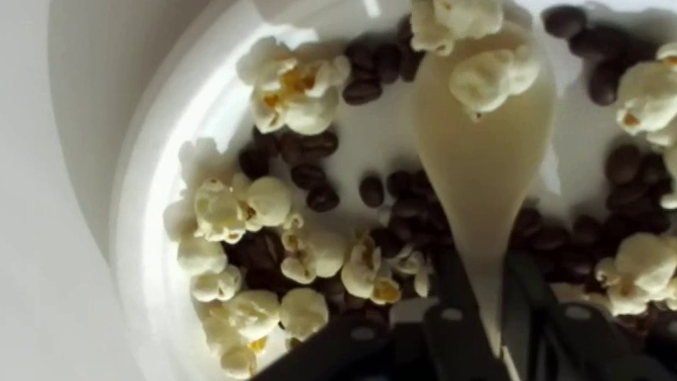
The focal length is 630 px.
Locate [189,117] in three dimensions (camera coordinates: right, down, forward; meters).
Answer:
(-0.039, -0.019, 0.170)

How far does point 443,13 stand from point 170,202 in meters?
0.09

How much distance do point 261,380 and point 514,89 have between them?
9.0 centimetres

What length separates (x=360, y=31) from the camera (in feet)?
0.53

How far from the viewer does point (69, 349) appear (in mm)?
238

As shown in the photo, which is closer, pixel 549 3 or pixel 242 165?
pixel 549 3

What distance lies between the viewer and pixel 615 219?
0.557 feet

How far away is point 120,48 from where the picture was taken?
7.32 inches

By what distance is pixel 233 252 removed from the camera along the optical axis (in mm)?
198

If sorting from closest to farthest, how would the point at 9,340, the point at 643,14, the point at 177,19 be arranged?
1. the point at 643,14
2. the point at 177,19
3. the point at 9,340

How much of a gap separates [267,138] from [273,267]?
1.63 inches

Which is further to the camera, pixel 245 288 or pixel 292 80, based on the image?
pixel 245 288

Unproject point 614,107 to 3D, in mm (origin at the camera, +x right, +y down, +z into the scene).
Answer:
(70, -21, 159)

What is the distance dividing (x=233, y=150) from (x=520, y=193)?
0.08m

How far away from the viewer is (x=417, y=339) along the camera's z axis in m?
0.13

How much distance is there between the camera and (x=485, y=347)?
0.11 m

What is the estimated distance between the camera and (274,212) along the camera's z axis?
0.594ft
